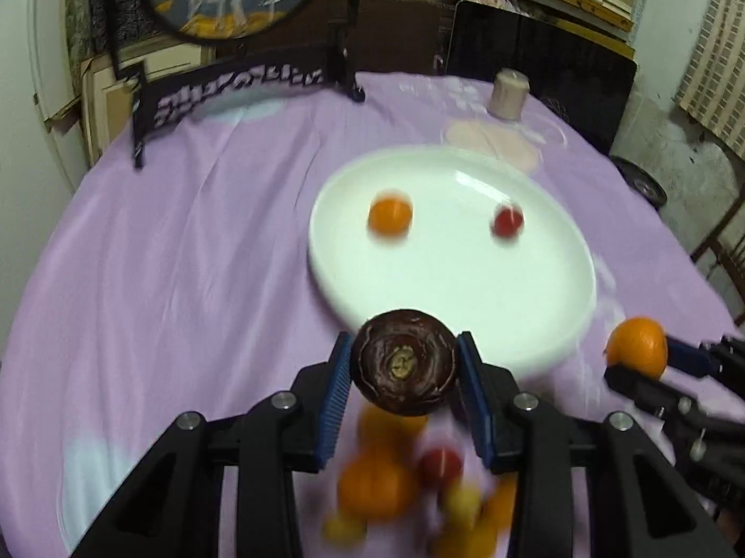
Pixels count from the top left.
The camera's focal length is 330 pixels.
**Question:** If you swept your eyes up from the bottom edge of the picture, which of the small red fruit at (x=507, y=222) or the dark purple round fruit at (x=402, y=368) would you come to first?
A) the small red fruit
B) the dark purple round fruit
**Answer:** B)

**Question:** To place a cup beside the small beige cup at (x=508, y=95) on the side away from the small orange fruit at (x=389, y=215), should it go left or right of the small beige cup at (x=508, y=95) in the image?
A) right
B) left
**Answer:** A)

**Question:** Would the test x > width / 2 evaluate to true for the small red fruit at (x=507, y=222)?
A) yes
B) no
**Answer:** A)

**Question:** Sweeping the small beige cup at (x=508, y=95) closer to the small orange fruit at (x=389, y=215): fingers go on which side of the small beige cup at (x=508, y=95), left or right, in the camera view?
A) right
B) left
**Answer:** A)

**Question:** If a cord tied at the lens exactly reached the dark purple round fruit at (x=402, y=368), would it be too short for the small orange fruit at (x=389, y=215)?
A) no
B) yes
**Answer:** B)

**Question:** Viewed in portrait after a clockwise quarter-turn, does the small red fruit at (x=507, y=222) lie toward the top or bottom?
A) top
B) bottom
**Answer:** B)

